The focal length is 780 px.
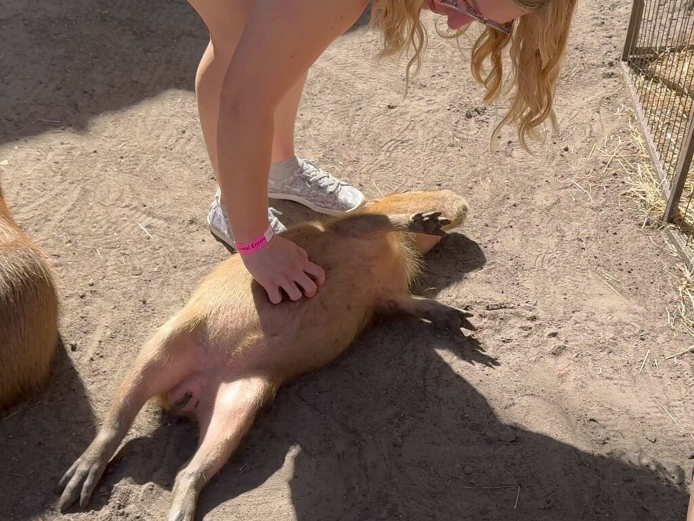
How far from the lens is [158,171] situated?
3711mm

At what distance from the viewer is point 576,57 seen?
4.36 metres

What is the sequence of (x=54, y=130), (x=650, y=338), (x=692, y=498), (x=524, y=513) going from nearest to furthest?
(x=692, y=498) < (x=524, y=513) < (x=650, y=338) < (x=54, y=130)

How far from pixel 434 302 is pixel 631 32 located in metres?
2.19

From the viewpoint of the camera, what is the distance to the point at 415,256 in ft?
10.2

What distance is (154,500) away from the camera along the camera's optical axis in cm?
235

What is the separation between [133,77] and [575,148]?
2.37 meters

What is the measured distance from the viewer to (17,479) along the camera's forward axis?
2410mm

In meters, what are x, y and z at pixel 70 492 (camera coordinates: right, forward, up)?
(-0.82, 2.32, -0.69)

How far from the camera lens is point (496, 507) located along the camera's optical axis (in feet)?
7.55

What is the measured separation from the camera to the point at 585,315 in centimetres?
296

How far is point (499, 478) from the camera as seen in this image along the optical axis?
2.38 m

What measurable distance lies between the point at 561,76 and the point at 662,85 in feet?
1.71

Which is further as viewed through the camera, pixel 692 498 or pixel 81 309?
pixel 81 309

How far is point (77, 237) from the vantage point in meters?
3.34

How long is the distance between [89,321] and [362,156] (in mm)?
1557

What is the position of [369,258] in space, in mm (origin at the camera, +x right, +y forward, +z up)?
(84, 2906, 6)

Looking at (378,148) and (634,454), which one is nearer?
(634,454)

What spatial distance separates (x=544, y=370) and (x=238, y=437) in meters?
1.10

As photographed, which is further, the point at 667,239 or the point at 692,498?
the point at 667,239

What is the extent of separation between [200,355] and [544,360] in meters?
1.21

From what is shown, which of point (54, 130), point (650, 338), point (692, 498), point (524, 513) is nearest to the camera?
point (692, 498)

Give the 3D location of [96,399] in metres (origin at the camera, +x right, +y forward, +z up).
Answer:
(-0.86, 2.68, -0.48)
